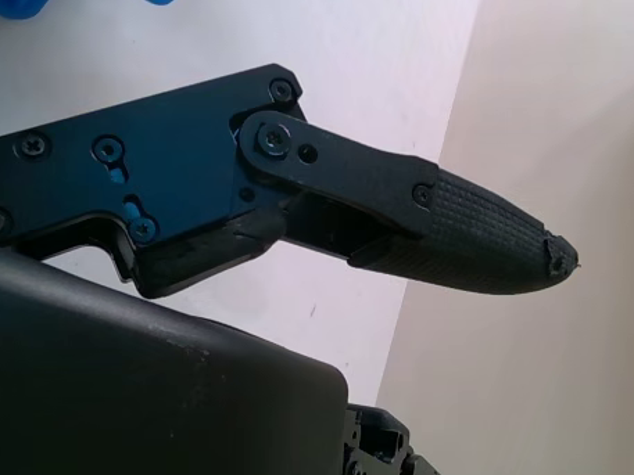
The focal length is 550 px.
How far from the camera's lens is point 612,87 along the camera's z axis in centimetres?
105.1

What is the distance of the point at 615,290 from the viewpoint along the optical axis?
905 millimetres

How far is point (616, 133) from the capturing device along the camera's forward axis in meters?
1.017

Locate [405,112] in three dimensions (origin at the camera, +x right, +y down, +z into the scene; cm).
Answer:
(10.0, -14.1, 61.7)

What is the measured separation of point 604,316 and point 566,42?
0.573 m

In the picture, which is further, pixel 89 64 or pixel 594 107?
pixel 594 107

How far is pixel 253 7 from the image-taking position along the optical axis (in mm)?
333

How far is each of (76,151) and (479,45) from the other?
3.942ft

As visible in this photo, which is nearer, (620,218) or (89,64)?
(89,64)

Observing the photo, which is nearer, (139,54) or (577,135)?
(139,54)

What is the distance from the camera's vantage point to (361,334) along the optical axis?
0.572 m

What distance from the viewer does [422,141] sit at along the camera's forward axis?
68.8 cm

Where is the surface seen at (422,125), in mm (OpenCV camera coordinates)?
(131, -140, 680)

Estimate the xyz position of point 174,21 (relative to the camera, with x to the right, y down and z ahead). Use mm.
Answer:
(-72, -109, 272)

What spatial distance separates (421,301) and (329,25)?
62.2cm

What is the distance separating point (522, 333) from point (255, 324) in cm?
65.2

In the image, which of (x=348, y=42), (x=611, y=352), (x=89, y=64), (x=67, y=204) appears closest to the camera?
(x=67, y=204)

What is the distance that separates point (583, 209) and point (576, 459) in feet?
1.385

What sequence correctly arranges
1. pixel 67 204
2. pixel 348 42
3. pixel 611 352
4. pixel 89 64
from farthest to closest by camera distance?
pixel 611 352 → pixel 348 42 → pixel 89 64 → pixel 67 204

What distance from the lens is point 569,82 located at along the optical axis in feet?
3.523

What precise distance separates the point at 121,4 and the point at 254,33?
11.1cm

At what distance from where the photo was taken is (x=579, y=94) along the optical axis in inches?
41.73

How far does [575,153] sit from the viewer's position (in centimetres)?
102.0
